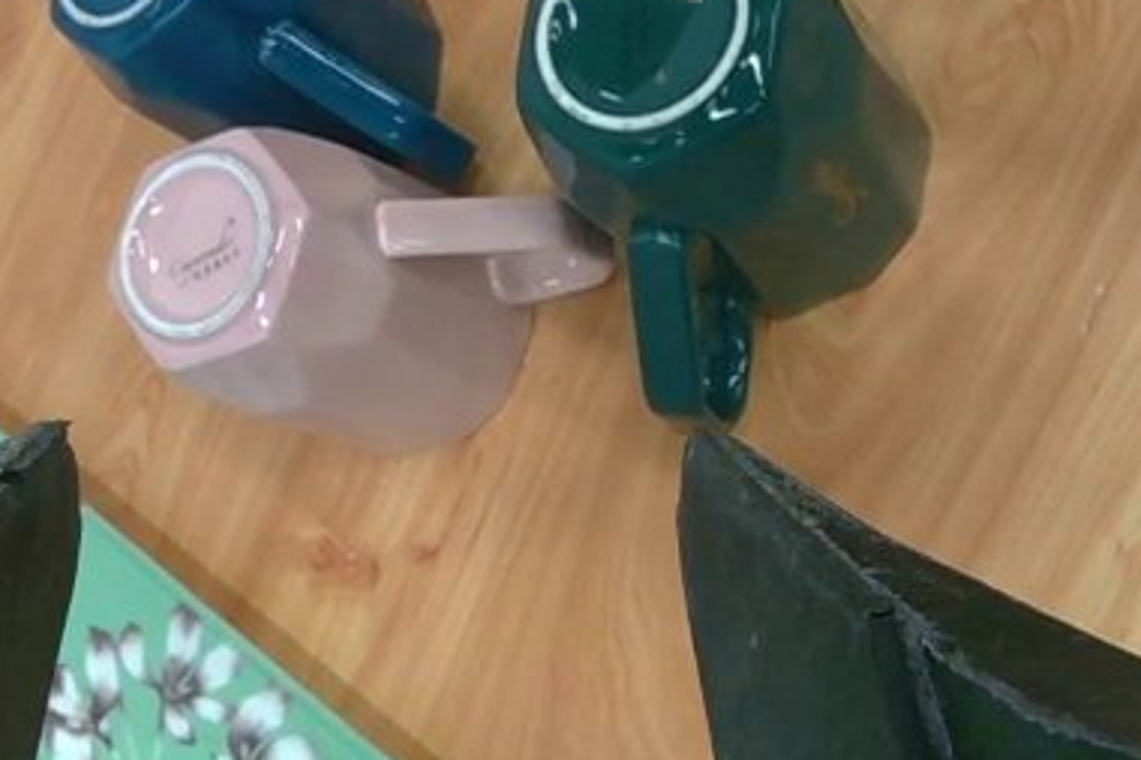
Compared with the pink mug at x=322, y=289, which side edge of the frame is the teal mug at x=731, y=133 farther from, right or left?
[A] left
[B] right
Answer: A
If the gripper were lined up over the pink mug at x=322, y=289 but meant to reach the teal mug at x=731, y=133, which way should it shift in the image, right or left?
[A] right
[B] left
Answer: A
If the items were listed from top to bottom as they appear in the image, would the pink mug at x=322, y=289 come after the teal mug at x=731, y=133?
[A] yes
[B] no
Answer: A
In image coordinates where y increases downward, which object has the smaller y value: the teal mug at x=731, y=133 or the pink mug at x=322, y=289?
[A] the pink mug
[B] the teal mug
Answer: B
